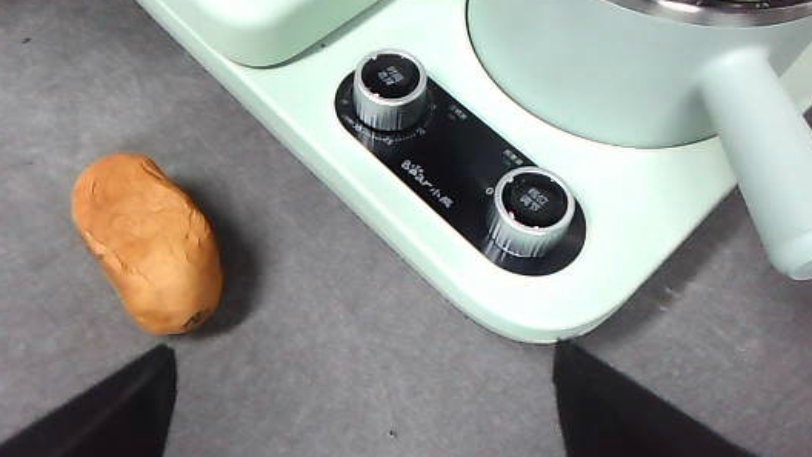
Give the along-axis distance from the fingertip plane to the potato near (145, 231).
approx. 175 mm
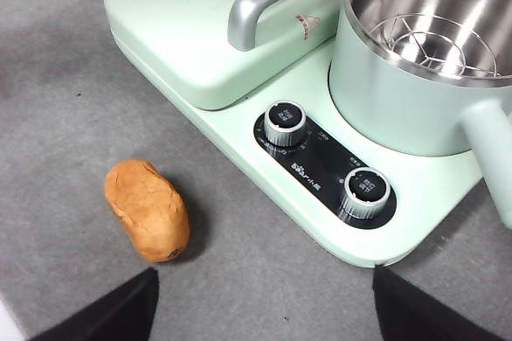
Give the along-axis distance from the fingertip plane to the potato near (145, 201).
approx. 178 mm
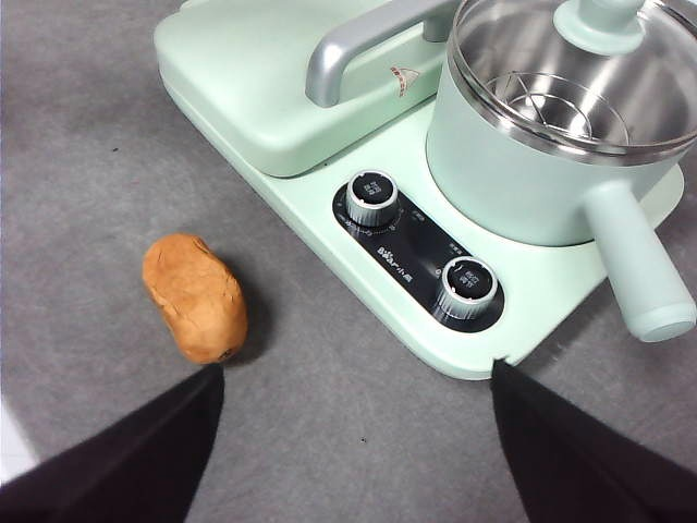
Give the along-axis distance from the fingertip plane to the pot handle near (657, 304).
approx. 106 mm
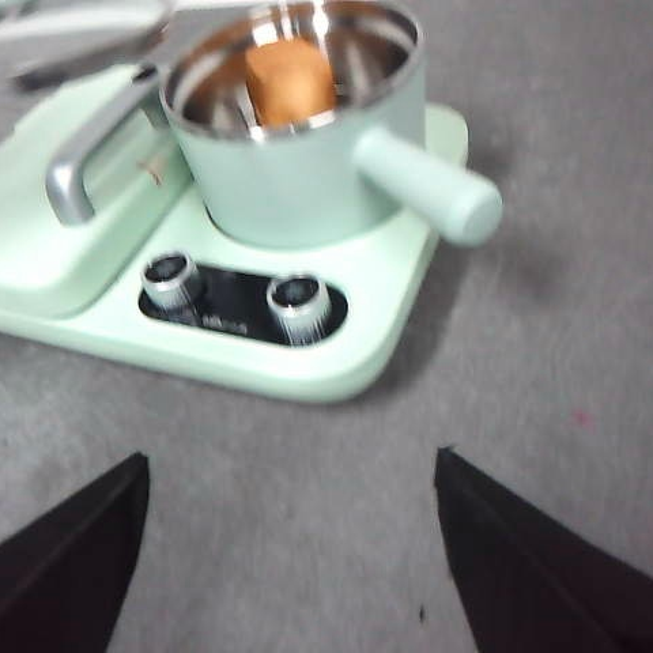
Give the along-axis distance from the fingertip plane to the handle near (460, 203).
approx. 177 mm
